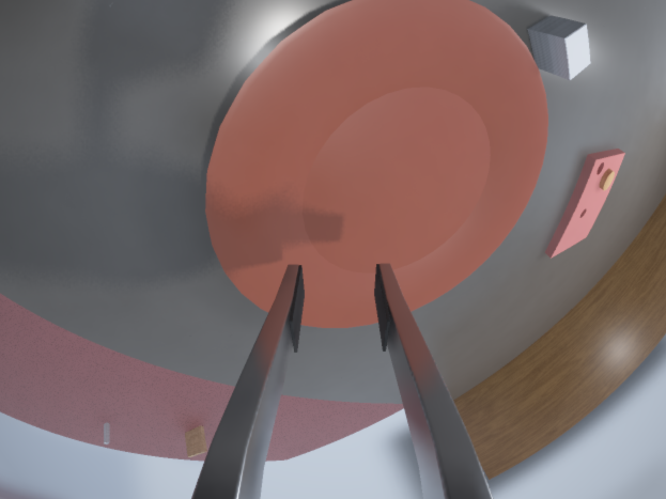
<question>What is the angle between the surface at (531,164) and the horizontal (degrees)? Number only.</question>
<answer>13</answer>
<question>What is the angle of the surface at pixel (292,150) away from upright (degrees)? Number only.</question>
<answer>71</answer>
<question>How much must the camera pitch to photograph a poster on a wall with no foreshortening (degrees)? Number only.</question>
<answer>44</answer>
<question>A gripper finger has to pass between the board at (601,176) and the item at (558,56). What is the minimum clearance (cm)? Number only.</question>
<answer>15</answer>
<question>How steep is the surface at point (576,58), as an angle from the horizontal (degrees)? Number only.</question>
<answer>0</answer>
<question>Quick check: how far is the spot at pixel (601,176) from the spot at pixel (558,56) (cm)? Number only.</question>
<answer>22</answer>
